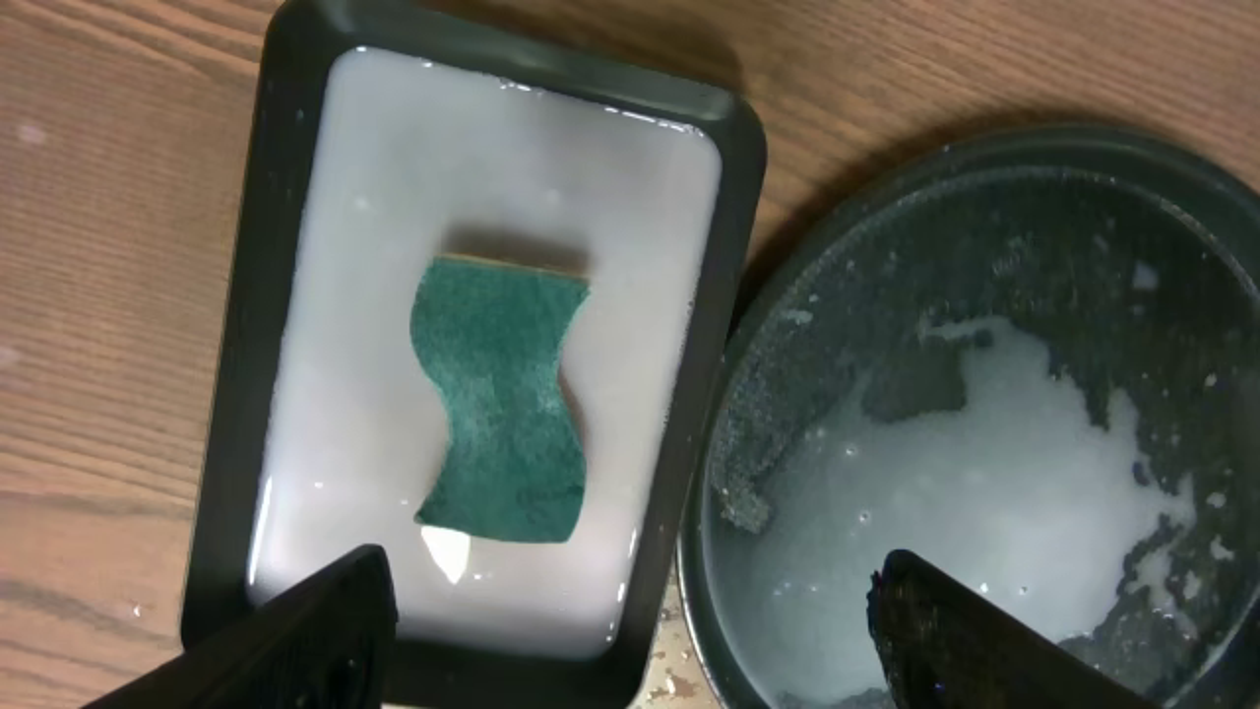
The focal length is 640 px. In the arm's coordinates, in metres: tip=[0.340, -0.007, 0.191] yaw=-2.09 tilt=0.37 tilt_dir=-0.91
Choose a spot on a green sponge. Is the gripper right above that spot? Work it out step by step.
Green sponge: pixel (493, 312)
Where the gripper would land: (568, 381)
Gap right in the image: about -0.031 m
Gap up in the image: about 0.032 m
Image right, in the arm's axes = (cos(yaw), sin(yaw)) = (cos(-2.09), sin(-2.09)) = (-0.496, -0.868)
Image up, in the arm's axes = (-sin(yaw), cos(yaw)) = (0.868, -0.496)
Move = gap right * image right + gap up * image up = -0.031 * (-0.496, -0.868) + 0.032 * (0.868, -0.496) = (0.043, 0.011) m
Goal = tip + move = (0.340, -0.007) + (0.043, 0.011) = (0.383, 0.004) m
Distance to move = sqrt(0.043^2 + 0.011^2) = 0.044 m
Lined up (within 0.02 m)? 0.044 >= 0.02, so no
